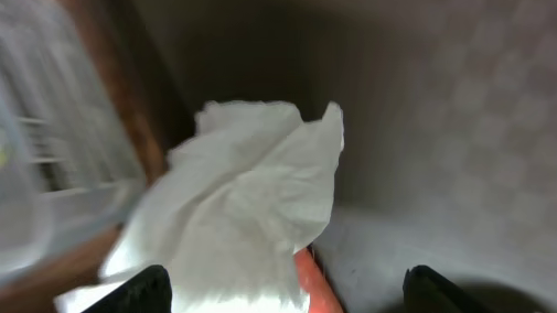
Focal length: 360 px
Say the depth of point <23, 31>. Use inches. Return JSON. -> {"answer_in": 5.2}
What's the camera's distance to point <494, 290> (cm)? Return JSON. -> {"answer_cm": 14.5}
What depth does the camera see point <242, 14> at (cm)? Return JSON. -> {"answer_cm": 15.7}
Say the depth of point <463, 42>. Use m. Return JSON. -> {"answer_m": 0.142}
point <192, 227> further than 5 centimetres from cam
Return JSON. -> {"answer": true}
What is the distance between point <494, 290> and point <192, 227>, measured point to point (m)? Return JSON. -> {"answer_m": 0.125}
